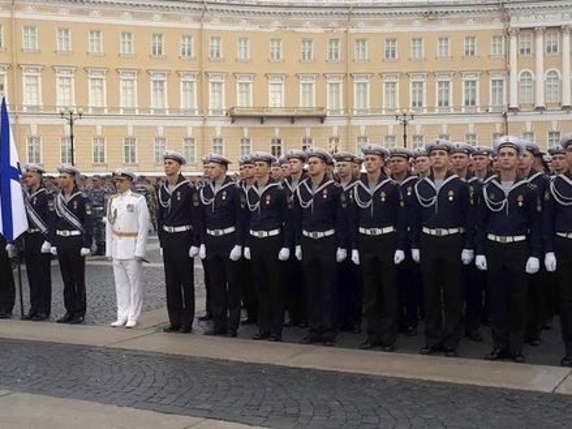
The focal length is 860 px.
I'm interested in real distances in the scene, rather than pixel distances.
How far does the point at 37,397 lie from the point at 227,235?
3.64 metres

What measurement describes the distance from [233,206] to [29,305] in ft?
13.8

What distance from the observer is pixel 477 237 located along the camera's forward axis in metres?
8.95

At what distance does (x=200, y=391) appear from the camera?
741 centimetres

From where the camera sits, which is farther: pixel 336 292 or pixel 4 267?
pixel 4 267

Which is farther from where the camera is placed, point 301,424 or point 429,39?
point 429,39

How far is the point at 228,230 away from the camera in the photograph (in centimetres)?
1027

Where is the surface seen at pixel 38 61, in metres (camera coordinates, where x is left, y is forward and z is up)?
(16.68, 56.86, 10.30)

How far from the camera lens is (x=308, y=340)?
9751 millimetres

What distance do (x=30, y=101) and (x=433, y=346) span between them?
52.3 metres

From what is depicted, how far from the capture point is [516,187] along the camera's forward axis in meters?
8.72

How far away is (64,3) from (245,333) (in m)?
51.2

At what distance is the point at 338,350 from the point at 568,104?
206ft

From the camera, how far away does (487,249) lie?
8.85m

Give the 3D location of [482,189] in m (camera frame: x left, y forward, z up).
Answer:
(-1.98, 8.90, 0.25)

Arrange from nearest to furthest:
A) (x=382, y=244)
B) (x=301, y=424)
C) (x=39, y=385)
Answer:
(x=301, y=424), (x=39, y=385), (x=382, y=244)

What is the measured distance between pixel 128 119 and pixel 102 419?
55.4m

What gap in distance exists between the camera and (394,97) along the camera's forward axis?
6632 centimetres

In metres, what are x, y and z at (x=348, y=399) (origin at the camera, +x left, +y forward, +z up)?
(-0.51, 7.10, -1.52)

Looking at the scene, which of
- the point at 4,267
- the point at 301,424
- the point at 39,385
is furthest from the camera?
the point at 4,267

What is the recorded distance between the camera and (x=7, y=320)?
11499 millimetres

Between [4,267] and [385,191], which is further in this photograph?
[4,267]

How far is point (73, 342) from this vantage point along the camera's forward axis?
973cm
